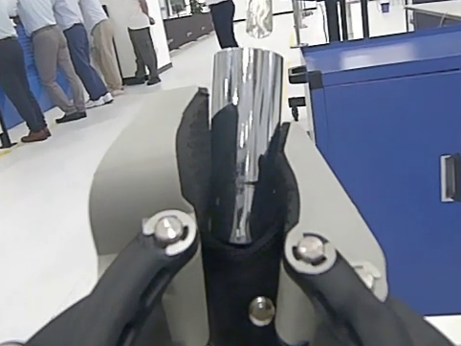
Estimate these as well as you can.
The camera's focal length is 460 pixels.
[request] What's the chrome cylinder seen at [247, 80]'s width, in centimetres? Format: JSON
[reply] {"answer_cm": 1.4}
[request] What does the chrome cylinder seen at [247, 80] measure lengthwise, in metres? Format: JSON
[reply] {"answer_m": 0.049}
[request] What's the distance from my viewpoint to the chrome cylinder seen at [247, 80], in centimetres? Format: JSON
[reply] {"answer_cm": 11.5}
